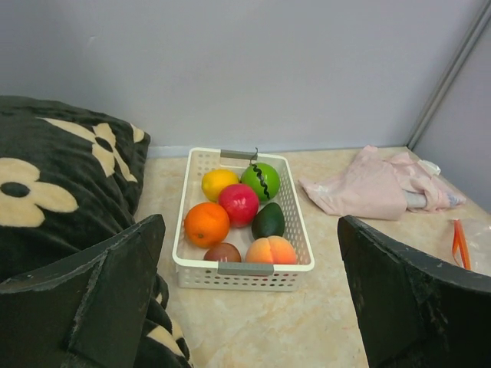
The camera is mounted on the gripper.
hand lateral shift for the basket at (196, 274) (centimetres): left: 7.9
approach-axis distance from fingertips to the basket (centimetres): 10.1
the peach at (273, 249) sideways distance from gripper (centimetres): right: 3.5
axial distance tip to the peach at (273, 249) (centimetres): 13.9
